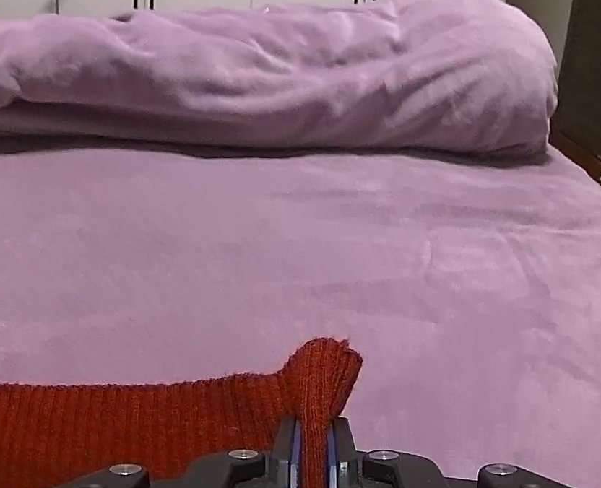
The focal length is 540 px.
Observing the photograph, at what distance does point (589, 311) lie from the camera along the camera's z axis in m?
0.33

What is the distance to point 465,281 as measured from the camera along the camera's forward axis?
14.11 inches

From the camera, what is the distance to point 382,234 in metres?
0.42

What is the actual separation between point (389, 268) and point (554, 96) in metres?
0.41

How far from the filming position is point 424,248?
399 millimetres

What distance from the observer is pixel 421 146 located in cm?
63.6

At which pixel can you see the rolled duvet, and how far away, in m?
[175,80], 0.569 m

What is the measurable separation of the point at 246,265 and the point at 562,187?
15.64 inches

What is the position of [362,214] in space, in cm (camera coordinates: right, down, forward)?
(5.2, -2.6, 45.4)

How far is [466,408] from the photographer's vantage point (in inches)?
9.68

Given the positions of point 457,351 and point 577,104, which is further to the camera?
point 577,104

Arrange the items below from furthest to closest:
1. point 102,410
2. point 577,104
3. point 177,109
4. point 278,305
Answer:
point 577,104 → point 177,109 → point 278,305 → point 102,410

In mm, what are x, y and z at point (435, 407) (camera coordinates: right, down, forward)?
(66, 78, 247)

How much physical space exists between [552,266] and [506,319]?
3.93 inches

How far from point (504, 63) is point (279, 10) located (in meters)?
0.32

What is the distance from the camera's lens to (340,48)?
65.4cm

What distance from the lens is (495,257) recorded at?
0.39 meters

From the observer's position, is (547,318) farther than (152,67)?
No
